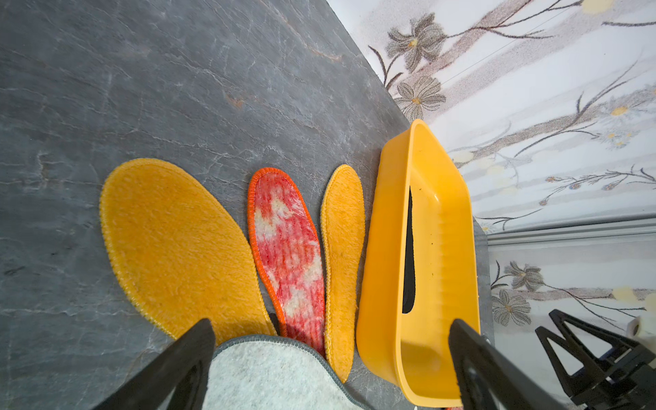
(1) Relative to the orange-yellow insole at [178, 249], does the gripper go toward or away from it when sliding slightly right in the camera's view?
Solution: away from
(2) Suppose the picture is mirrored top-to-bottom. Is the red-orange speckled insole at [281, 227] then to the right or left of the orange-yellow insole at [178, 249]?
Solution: right
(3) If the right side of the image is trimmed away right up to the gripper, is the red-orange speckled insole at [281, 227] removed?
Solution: no
